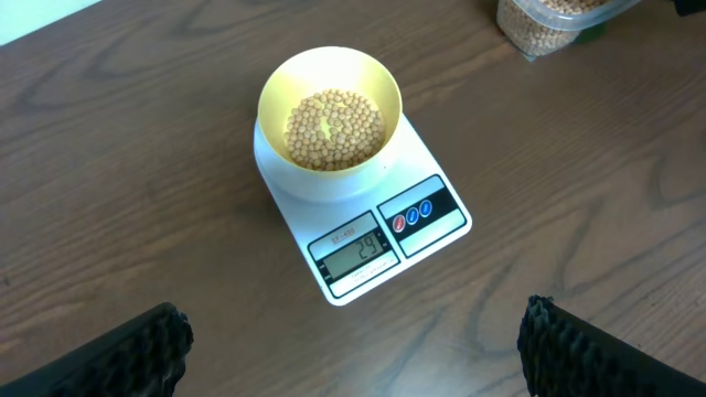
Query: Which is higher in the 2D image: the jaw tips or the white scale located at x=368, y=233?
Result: The white scale located at x=368, y=233.
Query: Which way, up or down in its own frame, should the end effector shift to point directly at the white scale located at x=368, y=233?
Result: Down.
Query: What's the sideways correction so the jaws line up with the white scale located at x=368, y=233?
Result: 1.2 cm right.
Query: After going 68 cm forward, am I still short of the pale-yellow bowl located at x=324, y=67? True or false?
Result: False.
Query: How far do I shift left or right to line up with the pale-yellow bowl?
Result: 2.9 cm left.
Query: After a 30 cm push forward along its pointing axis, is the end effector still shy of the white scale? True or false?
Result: False.
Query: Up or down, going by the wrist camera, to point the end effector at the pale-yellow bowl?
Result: Up.
